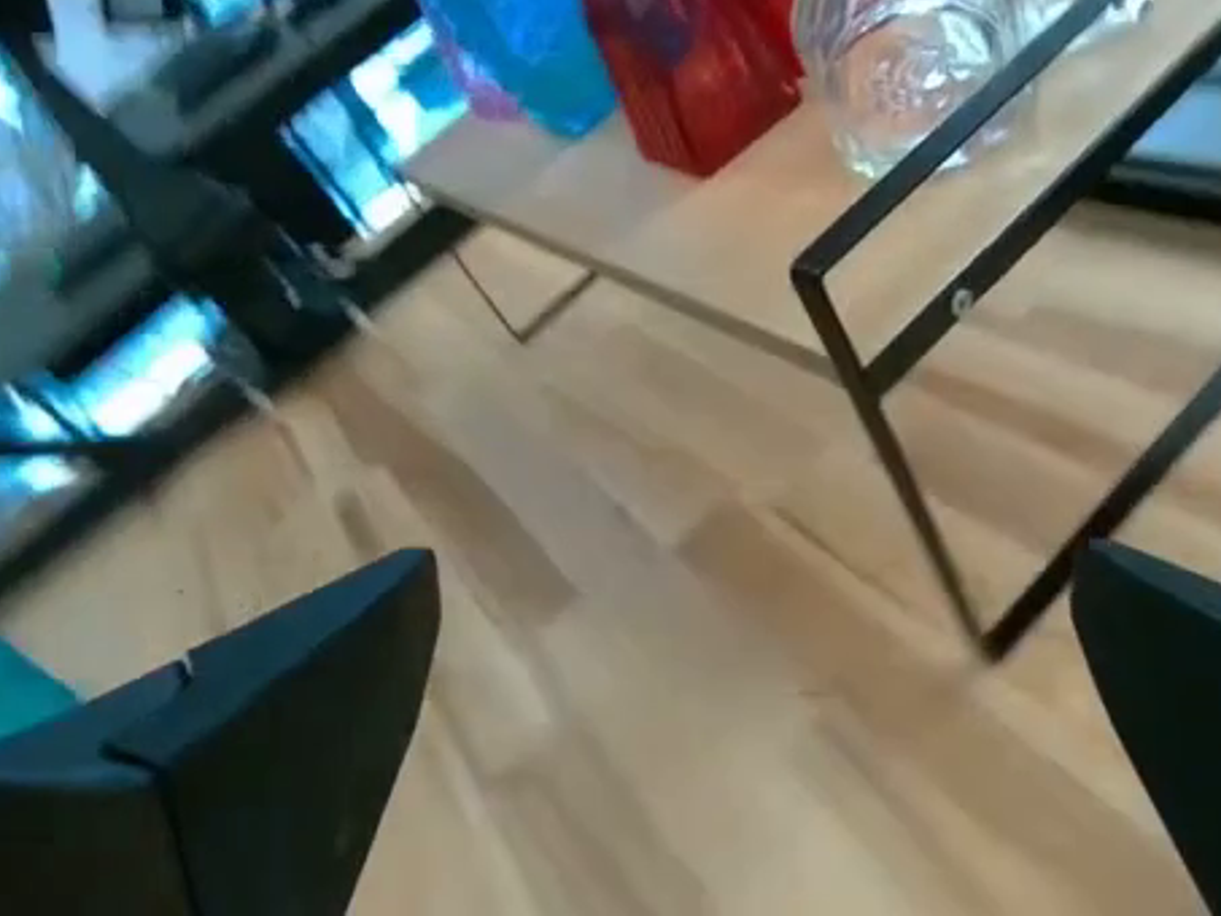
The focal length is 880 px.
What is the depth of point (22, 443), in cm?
67.3
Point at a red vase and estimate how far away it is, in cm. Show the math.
Pixel: (702, 76)
Edge pixels: (611, 75), (754, 17)
Apparent span = √((754 − 611)² + (75 − 17)²) = 154 px
Real span ≈ 5.6 cm
Distance = focal length × real span ÷ apparent span = 880 × 5.6 ÷ 154 = 32.0 cm
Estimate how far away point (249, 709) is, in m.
0.067
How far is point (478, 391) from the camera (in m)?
0.598
